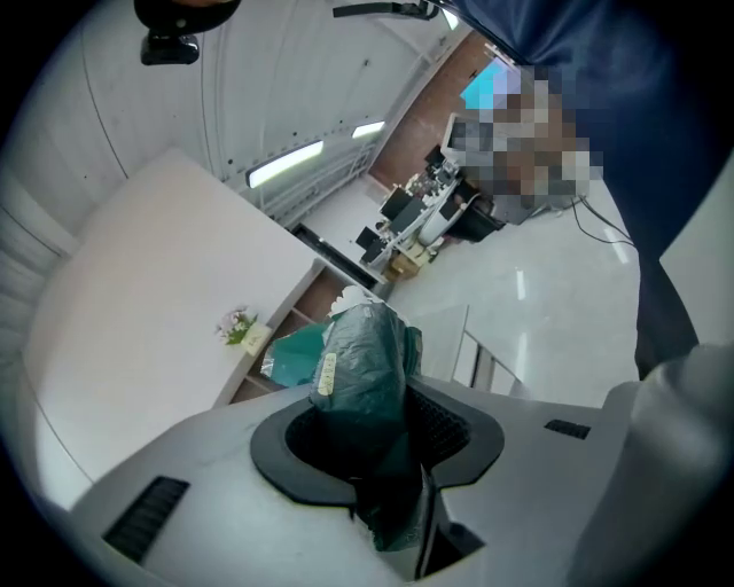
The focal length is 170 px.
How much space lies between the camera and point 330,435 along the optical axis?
0.234 ft

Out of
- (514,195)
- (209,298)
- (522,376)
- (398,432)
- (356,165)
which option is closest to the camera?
(398,432)

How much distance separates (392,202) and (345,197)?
2.076 metres

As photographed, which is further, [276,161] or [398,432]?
[276,161]

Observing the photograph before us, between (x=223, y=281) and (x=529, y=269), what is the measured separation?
2.181 meters

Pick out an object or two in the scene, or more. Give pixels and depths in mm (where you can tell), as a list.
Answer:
- shelf [301,325]
- pack [364,365]: 84 mm

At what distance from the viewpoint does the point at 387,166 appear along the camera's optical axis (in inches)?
167.16

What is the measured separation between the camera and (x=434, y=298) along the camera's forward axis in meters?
2.385

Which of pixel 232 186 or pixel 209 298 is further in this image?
pixel 232 186

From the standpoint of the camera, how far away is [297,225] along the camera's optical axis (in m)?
3.502

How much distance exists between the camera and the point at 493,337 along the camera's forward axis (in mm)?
1241

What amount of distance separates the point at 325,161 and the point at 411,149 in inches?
94.78

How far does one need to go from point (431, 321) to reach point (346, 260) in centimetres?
308.5

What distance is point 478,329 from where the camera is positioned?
4.681 feet

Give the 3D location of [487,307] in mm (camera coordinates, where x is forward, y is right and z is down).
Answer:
(1466, 1126, 145)

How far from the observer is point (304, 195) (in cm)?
326.3

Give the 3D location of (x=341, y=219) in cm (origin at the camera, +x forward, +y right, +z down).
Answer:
(380.9, -66.9, -170.1)

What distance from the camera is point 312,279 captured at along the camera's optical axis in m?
0.734
